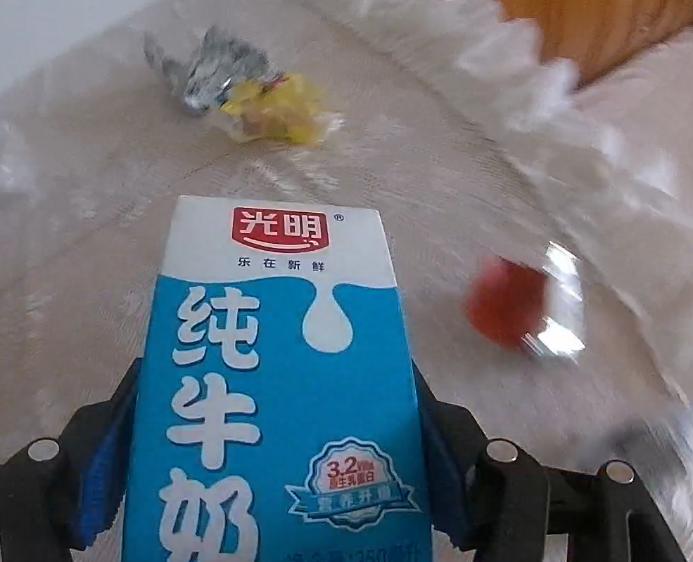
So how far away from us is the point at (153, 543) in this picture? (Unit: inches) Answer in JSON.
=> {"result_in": 2.5}
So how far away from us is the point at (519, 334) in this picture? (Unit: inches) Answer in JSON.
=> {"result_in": 6.4}
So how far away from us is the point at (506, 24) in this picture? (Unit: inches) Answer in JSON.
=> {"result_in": 10.1}
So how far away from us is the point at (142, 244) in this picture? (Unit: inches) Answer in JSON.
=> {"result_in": 8.7}
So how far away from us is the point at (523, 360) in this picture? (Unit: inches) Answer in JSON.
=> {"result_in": 7.4}
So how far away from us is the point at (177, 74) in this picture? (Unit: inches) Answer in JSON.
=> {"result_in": 9.5}
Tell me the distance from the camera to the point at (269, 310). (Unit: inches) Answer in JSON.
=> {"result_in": 3.7}
